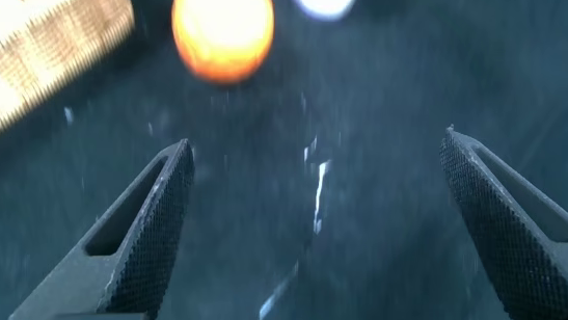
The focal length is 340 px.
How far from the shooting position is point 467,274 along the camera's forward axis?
285 mm

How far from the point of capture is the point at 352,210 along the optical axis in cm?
27.4

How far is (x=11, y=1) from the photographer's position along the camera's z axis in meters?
0.235

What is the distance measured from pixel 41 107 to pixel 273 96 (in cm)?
17.0

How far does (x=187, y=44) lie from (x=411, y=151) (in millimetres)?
207

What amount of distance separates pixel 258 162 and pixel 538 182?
0.280 meters

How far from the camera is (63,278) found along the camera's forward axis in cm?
7.1

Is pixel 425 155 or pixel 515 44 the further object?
pixel 515 44

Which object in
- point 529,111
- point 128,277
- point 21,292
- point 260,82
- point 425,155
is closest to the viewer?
point 128,277

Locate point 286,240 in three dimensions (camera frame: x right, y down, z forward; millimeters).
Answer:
(2, 61, 256)

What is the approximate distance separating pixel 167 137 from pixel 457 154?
206 mm

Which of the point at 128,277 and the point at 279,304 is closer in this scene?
the point at 128,277

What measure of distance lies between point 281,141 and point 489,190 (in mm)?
194

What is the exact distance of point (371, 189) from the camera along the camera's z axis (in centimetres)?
28.2

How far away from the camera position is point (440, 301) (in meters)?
0.274

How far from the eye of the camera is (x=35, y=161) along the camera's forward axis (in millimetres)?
231

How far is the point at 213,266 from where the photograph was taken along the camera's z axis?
9.44 inches

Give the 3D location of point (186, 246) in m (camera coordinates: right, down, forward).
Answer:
(-0.069, 0.061, 0.239)

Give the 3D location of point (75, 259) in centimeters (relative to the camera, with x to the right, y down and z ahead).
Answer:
(-4.6, 2.2, 7.5)

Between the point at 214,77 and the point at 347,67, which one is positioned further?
the point at 347,67

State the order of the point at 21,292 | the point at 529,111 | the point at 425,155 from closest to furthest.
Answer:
1. the point at 21,292
2. the point at 425,155
3. the point at 529,111

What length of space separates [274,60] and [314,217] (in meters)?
0.137

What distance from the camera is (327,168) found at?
278 mm
